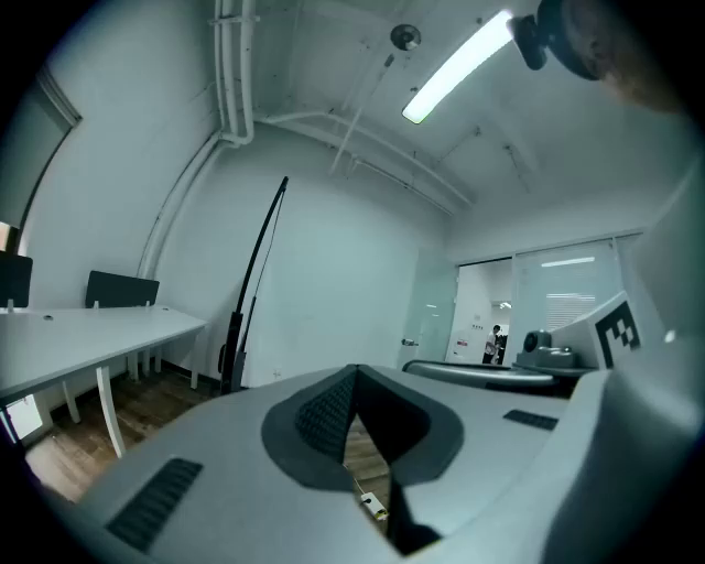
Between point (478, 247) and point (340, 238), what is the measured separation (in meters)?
2.12

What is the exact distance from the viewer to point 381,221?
230.3 cm

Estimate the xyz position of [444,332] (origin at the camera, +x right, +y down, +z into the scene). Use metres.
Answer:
(1.398, 0.765, 2.335)

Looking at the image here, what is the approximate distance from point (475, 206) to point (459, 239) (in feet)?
2.16

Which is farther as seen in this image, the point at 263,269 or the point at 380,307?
the point at 380,307

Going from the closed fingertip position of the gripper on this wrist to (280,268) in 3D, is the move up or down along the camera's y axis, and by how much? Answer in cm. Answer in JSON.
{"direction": "up", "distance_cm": 21.8}

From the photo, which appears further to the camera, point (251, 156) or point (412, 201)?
point (412, 201)

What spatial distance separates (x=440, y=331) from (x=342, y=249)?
1.88 m

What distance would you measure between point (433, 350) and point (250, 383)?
2.47 m

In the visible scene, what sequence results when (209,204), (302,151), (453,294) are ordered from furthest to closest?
1. (453,294)
2. (302,151)
3. (209,204)

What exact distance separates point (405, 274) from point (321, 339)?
4.892ft

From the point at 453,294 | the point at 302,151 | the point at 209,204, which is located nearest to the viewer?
the point at 209,204

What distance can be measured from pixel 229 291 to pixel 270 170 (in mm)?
1580

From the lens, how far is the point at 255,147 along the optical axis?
167.9 centimetres

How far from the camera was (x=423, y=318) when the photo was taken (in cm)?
224.6

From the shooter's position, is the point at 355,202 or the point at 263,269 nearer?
the point at 263,269

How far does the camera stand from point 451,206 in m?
2.56

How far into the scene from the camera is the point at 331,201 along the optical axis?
2.04 meters

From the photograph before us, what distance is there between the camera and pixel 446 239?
2.82 m

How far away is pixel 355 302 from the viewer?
207.1 centimetres

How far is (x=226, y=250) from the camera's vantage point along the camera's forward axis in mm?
1557

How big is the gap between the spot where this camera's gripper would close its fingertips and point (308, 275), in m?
1.85

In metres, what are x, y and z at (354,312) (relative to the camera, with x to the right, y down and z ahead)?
(0.000, 0.370, 2.059)

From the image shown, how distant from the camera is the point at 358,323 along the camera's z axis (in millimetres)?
2070

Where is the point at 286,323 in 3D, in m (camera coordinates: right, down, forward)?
(-0.752, 0.454, 1.758)

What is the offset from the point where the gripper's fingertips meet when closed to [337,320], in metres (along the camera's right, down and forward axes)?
(-0.208, 0.398, 1.865)

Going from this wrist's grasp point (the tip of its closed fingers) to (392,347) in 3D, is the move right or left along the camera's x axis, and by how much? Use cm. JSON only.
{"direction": "right", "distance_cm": 53.8}
